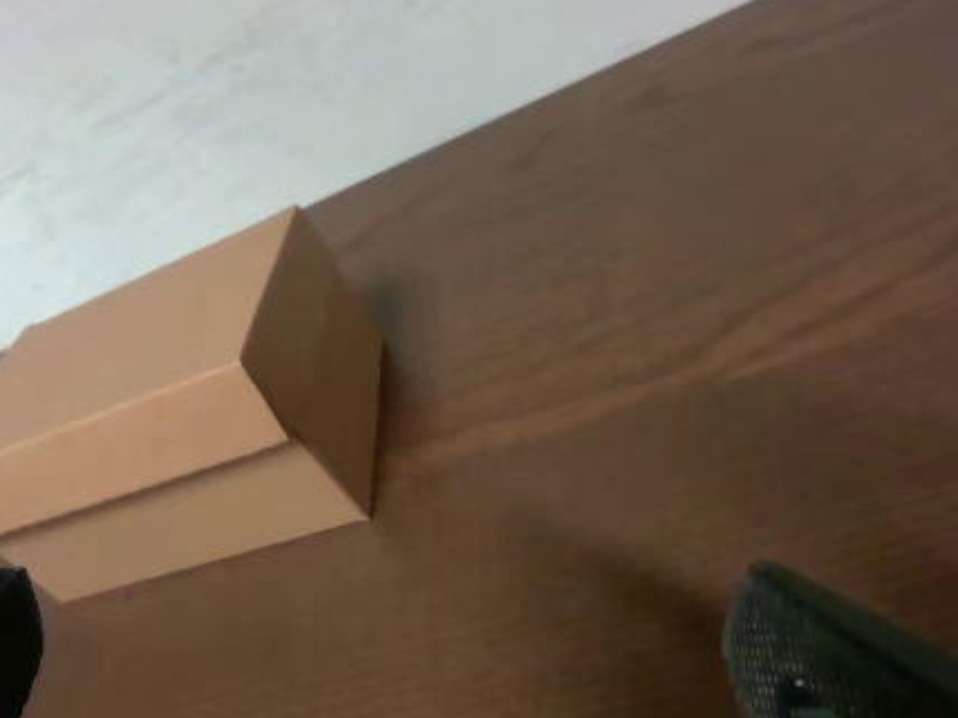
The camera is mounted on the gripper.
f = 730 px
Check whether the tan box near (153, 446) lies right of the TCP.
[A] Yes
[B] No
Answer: B
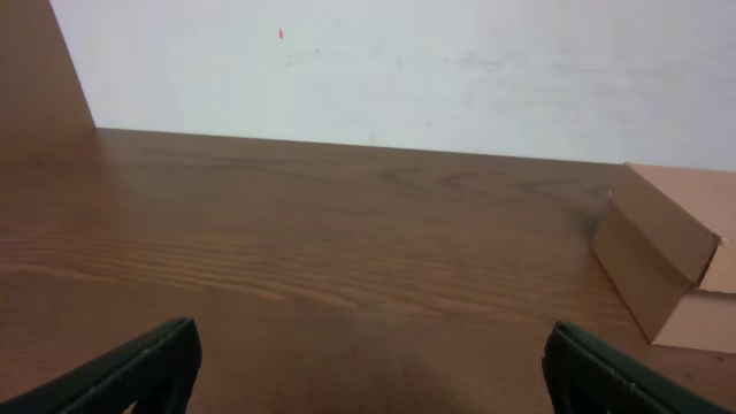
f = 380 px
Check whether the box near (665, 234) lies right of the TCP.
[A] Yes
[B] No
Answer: A
